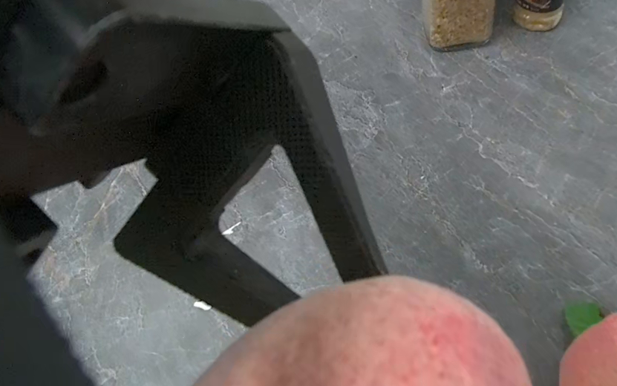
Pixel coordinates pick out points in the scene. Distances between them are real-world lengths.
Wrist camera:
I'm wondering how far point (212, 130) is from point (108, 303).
~22.8cm
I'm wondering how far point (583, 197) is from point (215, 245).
~24.7cm
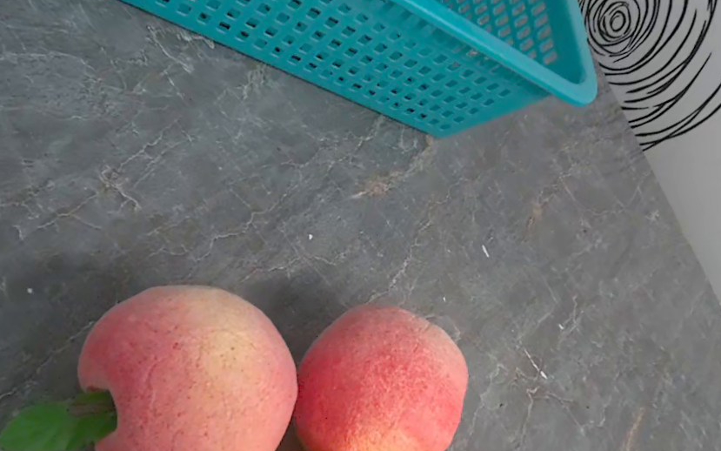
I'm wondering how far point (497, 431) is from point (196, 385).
~22.3cm
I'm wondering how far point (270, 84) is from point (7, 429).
~21.9cm
